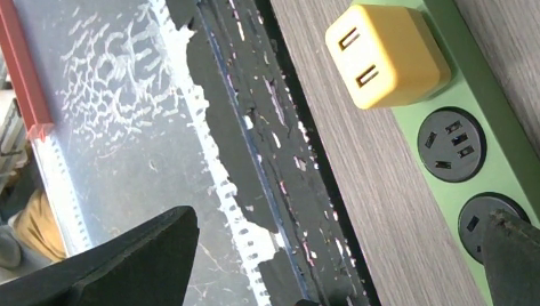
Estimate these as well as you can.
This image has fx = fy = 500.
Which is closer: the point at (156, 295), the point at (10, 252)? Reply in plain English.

For the point at (156, 295) versus the point at (10, 252), closer to the camera is the point at (156, 295).

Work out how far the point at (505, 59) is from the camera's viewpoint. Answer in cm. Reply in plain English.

From the viewpoint of this photo, the point at (505, 59) is 22.5 centimeters away.

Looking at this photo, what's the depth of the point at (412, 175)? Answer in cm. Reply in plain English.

From the viewpoint of this photo, the point at (412, 175) is 28.0 centimeters away.

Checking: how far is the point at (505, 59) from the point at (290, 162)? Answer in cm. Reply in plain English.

The direct distance between the point at (505, 59) and the point at (290, 162) works out to 17.6 centimeters.

